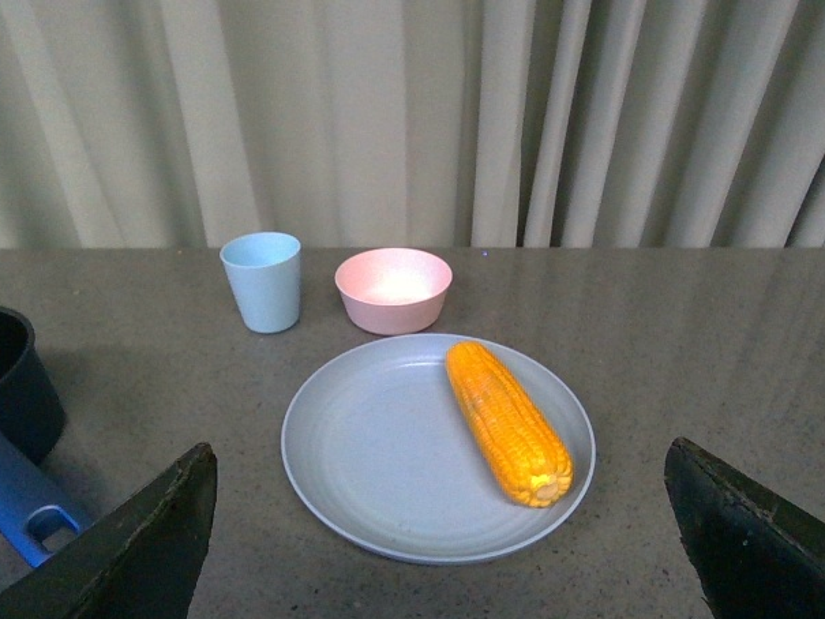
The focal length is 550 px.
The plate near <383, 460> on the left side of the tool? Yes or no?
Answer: Yes.
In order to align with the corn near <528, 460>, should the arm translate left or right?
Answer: Right.
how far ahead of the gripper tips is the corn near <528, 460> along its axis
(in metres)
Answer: 0.182 metres.
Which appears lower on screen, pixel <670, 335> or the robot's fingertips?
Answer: The robot's fingertips.
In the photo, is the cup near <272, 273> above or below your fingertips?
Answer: Above.
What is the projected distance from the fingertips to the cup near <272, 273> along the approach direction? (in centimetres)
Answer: 38.6 centimetres.
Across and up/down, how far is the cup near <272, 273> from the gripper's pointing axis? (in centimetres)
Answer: Left: 12.3 centimetres / down: 13.3 centimetres.
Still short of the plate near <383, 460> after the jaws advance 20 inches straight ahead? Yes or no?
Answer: No.
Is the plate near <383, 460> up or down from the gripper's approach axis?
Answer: Down.
